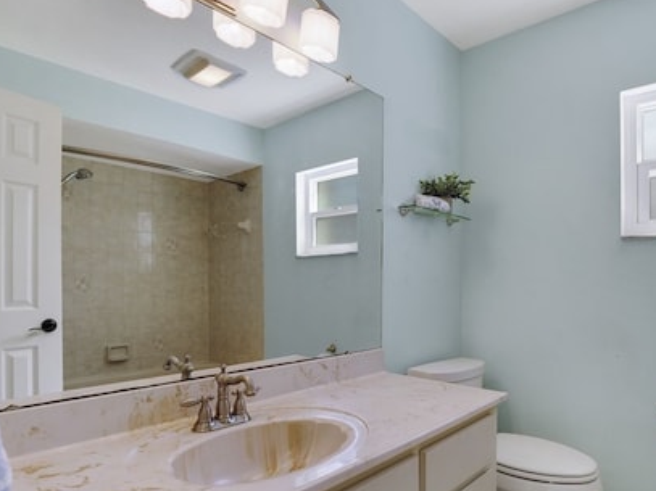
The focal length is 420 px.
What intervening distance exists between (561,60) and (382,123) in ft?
3.09

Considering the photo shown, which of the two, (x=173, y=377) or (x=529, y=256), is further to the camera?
(x=529, y=256)

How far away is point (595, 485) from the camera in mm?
1378

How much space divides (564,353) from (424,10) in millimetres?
1739

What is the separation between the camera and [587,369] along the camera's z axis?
1.74m

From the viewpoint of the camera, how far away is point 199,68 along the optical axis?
1.35 m

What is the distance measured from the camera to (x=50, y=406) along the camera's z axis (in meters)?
0.99

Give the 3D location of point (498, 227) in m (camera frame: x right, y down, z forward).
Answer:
(0.89, -0.09, 2.08)

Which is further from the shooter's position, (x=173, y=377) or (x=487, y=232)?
(x=487, y=232)

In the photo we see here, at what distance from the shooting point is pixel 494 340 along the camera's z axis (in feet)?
6.74

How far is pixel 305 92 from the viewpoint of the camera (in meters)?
1.59

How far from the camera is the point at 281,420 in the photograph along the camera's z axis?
114cm

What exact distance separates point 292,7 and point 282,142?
456 mm

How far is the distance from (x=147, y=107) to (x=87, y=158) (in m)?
0.23

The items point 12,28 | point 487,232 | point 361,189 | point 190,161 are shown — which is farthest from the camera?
point 487,232

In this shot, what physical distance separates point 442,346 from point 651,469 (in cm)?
100

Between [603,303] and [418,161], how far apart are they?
1.06 m

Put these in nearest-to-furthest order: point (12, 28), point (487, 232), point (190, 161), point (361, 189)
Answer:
point (12, 28), point (190, 161), point (361, 189), point (487, 232)

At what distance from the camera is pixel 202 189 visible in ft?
4.35

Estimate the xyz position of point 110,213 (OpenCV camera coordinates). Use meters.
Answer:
(-0.55, -0.08, 1.14)

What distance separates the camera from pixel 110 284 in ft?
3.70

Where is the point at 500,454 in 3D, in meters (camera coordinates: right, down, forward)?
(0.70, 0.85, 1.56)

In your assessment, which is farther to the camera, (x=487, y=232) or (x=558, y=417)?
(x=487, y=232)
